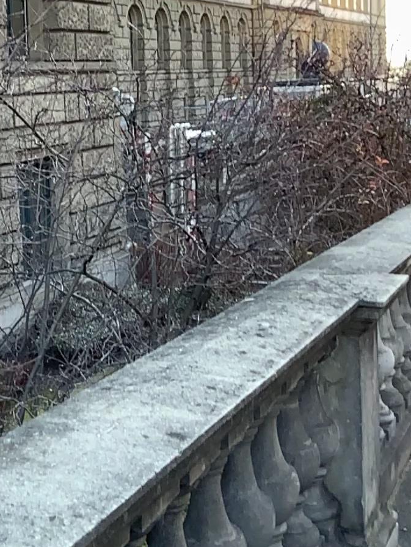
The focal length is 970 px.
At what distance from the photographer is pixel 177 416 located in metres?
2.00

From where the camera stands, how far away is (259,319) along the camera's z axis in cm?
280

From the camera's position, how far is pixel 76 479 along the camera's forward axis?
1636 millimetres

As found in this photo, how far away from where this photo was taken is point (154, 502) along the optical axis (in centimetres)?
195

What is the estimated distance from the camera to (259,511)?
2909mm

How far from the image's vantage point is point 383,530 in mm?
3939

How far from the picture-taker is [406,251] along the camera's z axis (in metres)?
3.97

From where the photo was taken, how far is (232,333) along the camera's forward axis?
8.78 feet

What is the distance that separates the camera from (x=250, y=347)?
8.38ft
